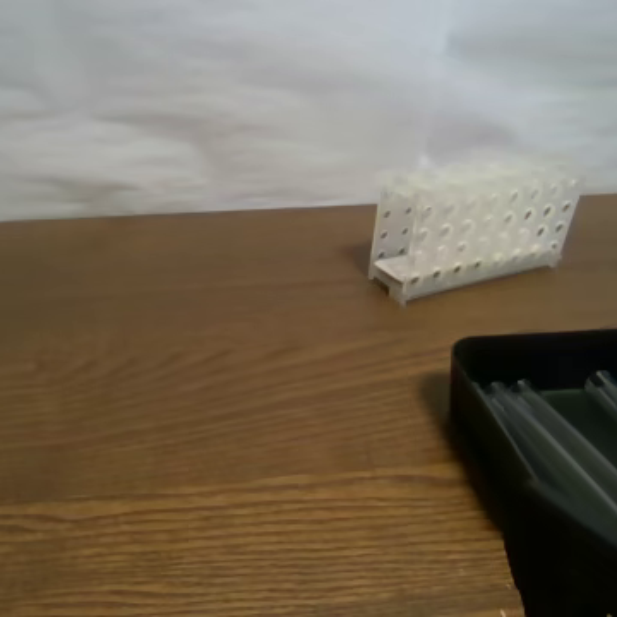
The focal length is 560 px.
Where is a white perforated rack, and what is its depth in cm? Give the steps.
Pixel: (473, 216)
Edges: (372, 246), (577, 196)
Span in the image = sqrt((577 - 372)^2 + (246 - 196)^2) = 211 px
Actual span: about 17.0 cm
Distance = focal length * actual span / span in the image = 560 * 17.0 / 211 = 45.1 cm
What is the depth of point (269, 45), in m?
0.544
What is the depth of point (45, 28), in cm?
51.8
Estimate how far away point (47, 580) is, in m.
0.259
